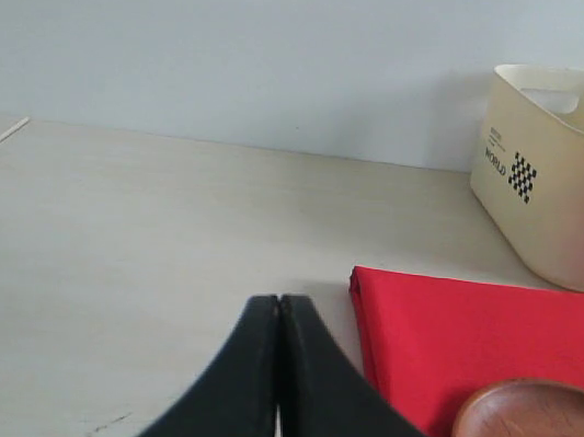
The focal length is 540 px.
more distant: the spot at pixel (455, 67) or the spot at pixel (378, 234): The spot at pixel (455, 67).
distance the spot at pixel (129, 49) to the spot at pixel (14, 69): 14.2 cm.
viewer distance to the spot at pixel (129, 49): 59.8 cm.
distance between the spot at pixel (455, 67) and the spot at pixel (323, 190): 19.8 cm.
